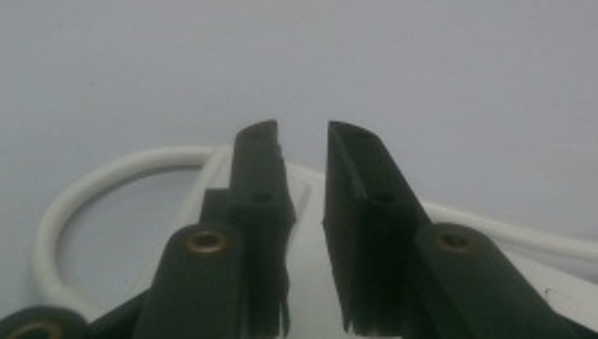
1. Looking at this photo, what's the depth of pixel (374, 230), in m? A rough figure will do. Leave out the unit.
0.08
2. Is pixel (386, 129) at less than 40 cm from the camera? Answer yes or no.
Yes.
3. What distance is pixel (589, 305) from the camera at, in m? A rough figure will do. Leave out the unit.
0.15
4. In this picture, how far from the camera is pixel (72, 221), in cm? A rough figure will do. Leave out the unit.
16
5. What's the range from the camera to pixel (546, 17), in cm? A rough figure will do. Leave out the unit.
31
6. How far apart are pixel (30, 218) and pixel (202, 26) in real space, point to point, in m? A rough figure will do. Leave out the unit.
0.13
